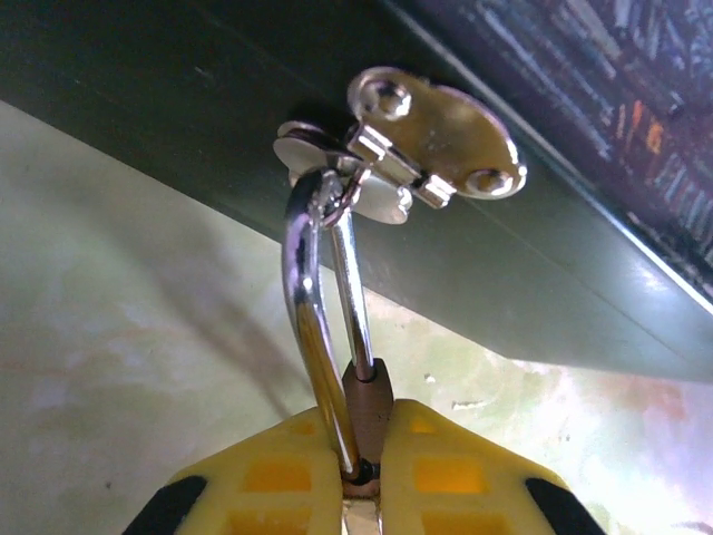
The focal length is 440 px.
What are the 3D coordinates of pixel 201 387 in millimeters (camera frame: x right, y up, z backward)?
(-38, -29, -107)

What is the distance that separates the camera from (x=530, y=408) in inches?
6.68

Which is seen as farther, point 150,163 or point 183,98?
point 150,163

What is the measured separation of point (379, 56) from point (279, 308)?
0.280ft

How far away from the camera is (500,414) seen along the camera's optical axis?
0.527 feet

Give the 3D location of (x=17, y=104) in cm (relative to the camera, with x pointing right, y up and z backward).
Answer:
(-6.9, 3.3, -8.8)

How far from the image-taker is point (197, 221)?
0.357 feet

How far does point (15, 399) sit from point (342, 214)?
0.08m

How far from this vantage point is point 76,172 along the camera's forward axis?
0.10m

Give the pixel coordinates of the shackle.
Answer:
(303, 279)

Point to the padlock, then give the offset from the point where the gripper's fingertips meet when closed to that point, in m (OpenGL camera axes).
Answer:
(369,399), offset (0.001, 0.004, 0.008)

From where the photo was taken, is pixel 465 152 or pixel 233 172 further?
pixel 233 172

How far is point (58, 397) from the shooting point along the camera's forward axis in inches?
3.59

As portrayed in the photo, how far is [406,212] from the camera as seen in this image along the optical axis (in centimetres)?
6.6

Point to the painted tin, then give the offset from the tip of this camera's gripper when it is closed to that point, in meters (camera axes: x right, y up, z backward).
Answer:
(167, 100), offset (-0.028, 0.054, 0.032)

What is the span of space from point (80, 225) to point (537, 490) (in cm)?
10.1

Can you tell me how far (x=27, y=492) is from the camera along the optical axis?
8.8 centimetres

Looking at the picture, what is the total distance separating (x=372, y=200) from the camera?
6.4 cm

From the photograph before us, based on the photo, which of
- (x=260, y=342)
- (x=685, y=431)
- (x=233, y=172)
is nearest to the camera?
(x=233, y=172)

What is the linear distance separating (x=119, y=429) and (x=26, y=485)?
0.060ft

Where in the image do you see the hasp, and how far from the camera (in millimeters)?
[440,134], 50 millimeters
